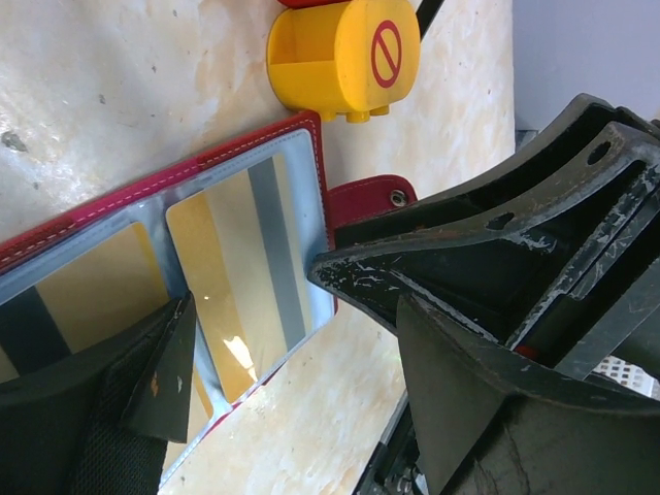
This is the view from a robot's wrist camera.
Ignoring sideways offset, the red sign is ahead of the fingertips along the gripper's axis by 8cm.
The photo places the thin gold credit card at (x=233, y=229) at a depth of 16cm.
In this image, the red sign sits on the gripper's right.
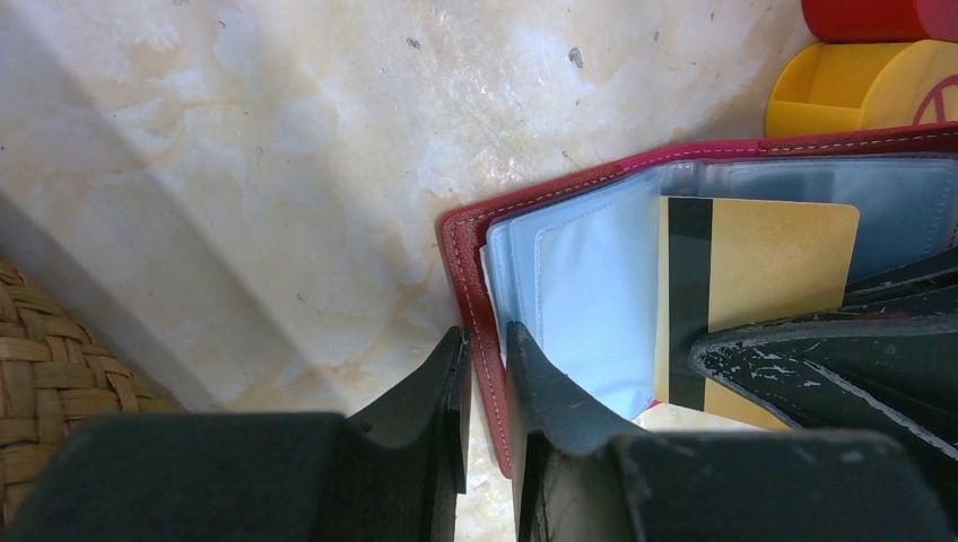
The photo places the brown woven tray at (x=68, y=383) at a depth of 10cm.
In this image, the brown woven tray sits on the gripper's left.
